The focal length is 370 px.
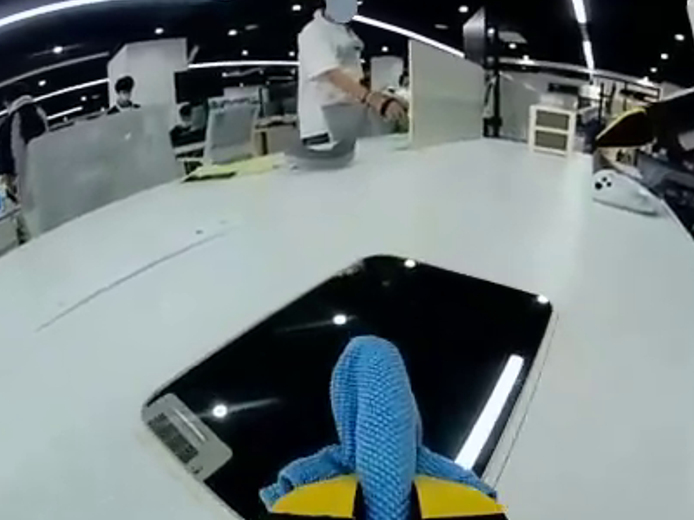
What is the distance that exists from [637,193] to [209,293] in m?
0.685

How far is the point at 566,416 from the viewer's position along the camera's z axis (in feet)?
0.471

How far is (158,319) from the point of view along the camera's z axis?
254 millimetres

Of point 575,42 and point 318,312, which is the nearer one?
point 318,312

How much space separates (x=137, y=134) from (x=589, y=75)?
6.506 meters

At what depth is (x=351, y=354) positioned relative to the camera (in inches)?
5.58

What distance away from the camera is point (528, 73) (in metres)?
5.099

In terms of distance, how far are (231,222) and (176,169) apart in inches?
28.76

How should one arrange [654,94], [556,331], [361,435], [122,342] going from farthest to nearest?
[654,94], [122,342], [556,331], [361,435]

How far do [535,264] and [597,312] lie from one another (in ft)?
0.282

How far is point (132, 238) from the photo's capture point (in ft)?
1.550

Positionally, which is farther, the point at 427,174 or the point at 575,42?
the point at 575,42

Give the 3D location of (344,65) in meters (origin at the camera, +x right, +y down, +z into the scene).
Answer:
(-0.028, -0.894, 1.505)

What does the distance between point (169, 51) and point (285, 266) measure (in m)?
6.298

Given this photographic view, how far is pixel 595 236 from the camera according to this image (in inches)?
14.72

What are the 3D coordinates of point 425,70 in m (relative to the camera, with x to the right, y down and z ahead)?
(0.247, -0.650, 1.101)

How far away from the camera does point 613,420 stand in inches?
5.30

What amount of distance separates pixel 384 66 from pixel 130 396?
6.306 metres

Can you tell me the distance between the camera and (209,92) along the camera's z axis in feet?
12.163

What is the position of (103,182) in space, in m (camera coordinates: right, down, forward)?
(-0.693, -0.247, 0.865)

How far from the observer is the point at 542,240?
359 mm

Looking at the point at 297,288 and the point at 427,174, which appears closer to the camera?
the point at 297,288

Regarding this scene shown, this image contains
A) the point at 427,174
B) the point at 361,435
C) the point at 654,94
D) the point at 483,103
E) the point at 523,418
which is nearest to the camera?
the point at 361,435
